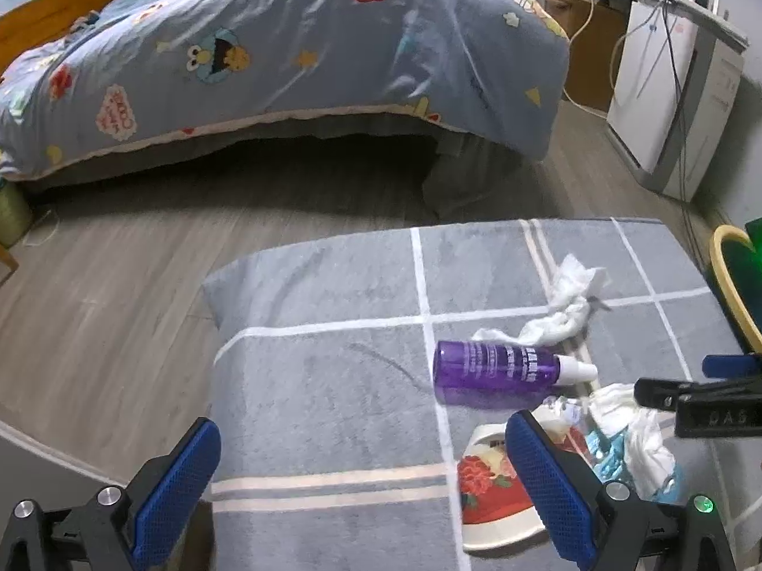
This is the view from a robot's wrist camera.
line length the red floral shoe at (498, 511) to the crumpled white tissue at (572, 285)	18.0 cm
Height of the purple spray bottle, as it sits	2.9 cm
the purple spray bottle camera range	22.2 cm
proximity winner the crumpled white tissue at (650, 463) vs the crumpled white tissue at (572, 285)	The crumpled white tissue at (650, 463)
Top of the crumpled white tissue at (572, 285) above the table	3.3 cm
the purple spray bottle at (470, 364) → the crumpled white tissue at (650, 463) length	15.7 cm
